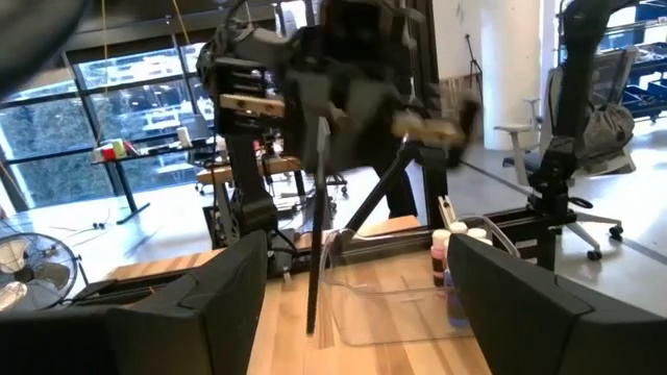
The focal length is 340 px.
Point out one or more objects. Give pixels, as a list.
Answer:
- thin dark paintbrush [316,229]

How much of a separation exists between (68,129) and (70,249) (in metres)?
2.631

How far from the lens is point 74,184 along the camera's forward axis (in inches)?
171.27

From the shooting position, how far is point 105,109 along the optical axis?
4.202 meters

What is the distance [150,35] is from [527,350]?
503.8cm

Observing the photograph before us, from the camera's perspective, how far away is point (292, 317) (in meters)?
0.537

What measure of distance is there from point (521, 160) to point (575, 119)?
5.272 ft

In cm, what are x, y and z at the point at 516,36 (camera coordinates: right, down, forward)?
(198.2, -168.7, 366.7)

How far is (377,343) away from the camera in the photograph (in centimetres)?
45.2

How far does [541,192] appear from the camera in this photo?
0.679 meters

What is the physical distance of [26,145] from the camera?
422.6cm

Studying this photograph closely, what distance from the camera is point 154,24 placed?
408.6cm

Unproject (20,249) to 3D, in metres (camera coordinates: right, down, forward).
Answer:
(-2.109, 0.394, 2.234)

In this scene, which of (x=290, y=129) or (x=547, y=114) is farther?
(x=547, y=114)

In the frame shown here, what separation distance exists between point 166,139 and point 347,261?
4095mm

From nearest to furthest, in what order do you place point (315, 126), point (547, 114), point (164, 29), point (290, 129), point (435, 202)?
1. point (315, 126)
2. point (290, 129)
3. point (435, 202)
4. point (547, 114)
5. point (164, 29)

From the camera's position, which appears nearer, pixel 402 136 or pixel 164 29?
pixel 402 136

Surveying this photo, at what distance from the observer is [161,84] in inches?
164.43
